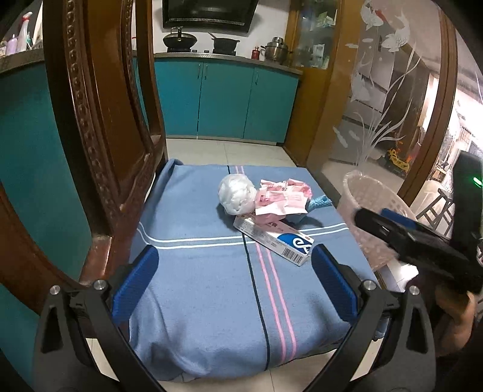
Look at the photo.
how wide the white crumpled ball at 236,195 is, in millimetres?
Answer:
63 millimetres
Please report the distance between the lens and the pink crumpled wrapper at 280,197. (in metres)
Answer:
0.272 metres
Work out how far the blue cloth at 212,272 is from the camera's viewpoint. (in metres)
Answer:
0.244 metres
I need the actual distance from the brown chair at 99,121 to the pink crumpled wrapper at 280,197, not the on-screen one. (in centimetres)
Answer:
25.7 centimetres
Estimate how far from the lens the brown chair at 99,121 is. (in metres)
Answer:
0.140 metres
